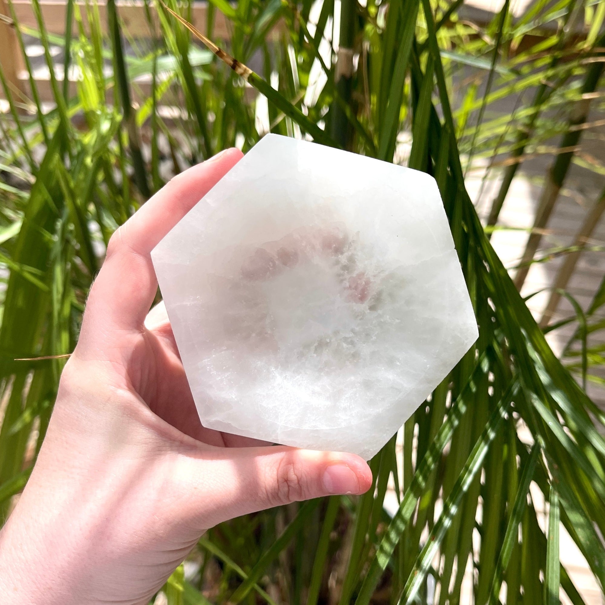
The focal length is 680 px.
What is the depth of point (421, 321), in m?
0.257
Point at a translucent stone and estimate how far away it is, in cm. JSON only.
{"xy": [314, 296], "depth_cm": 26.8}
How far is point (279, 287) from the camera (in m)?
0.267
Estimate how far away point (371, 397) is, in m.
0.259
